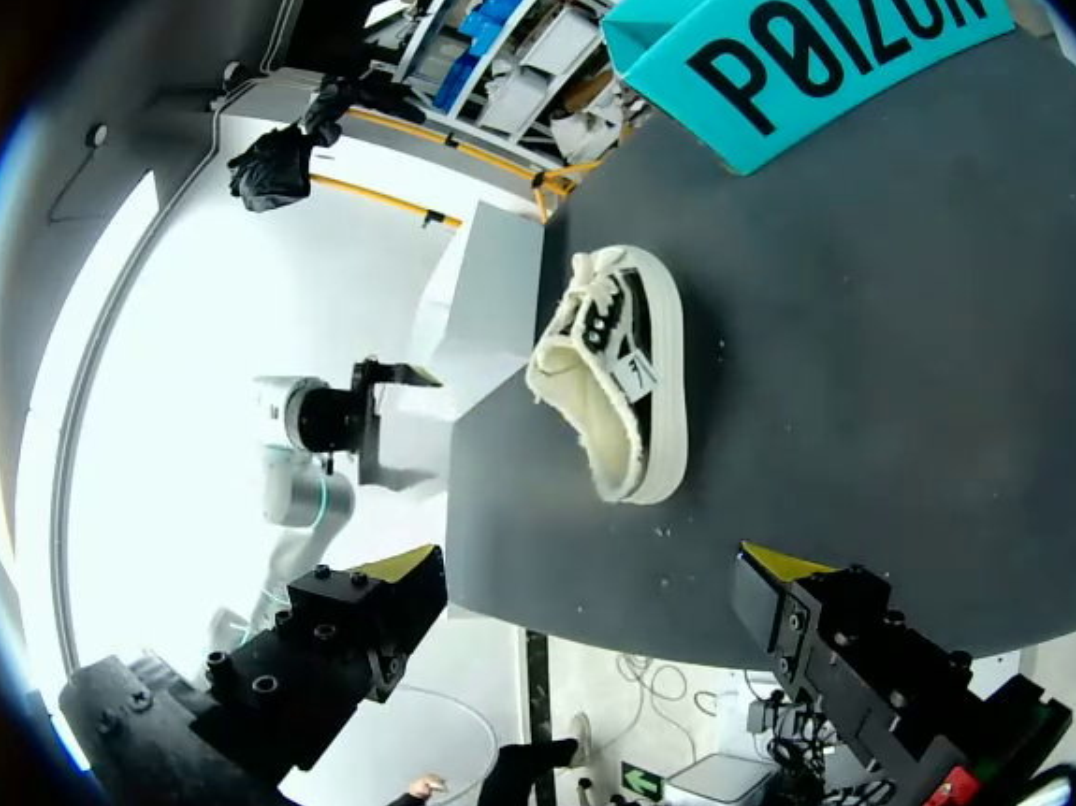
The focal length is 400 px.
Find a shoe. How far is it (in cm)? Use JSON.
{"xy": [609, 361], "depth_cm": 30.4}
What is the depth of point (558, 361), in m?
0.336
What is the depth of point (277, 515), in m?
0.366
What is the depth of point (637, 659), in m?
1.235
